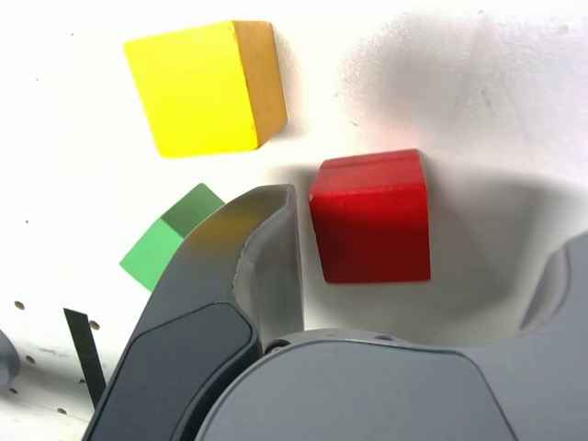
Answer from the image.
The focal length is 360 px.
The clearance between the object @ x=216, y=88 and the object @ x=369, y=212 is 22 mm.
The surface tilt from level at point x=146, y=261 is 1 degree.
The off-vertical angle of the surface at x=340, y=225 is 86 degrees.
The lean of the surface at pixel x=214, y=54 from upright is 88 degrees.
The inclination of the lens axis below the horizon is 59 degrees.
